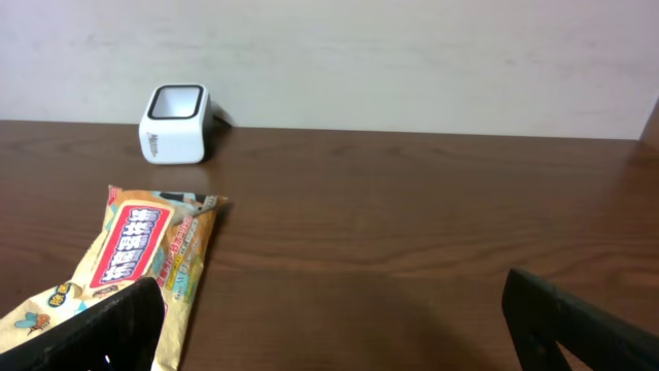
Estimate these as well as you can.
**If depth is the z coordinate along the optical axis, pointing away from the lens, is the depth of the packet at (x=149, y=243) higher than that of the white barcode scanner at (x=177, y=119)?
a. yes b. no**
b.

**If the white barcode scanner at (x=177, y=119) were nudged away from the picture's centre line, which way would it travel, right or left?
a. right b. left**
b.

